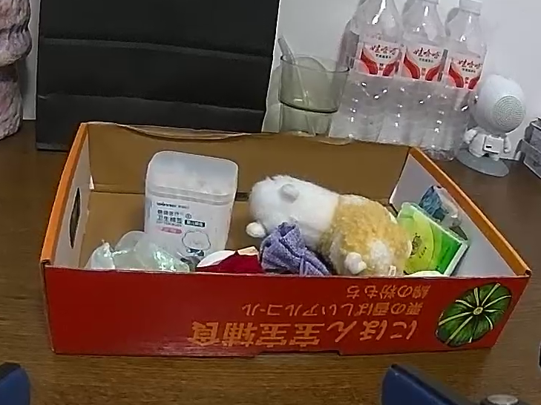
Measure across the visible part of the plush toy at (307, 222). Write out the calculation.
Real span ≈ 12.7 cm
Edge pixels: (250, 207), (410, 251)
Span in the image = √((410 − 250)² + (251 − 207)²) = 166 px
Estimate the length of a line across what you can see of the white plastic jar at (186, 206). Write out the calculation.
Real span ≈ 6.3 cm
Edge pixels: (146, 200), (230, 214)
Span in the image = √((230 − 146)² + (214 − 200)²) = 85 px
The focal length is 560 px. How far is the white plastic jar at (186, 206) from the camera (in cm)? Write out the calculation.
Depth = focal length × real span / span in the image = 560 × 6.3 / 85 = 41.5 cm
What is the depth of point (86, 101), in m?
0.59
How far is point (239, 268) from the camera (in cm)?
37.8
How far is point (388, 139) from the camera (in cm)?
70.8
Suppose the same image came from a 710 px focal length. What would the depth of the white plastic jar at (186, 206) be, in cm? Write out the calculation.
Depth = focal length × real span / span in the image = 710 × 6.3 / 85 = 52.6 cm
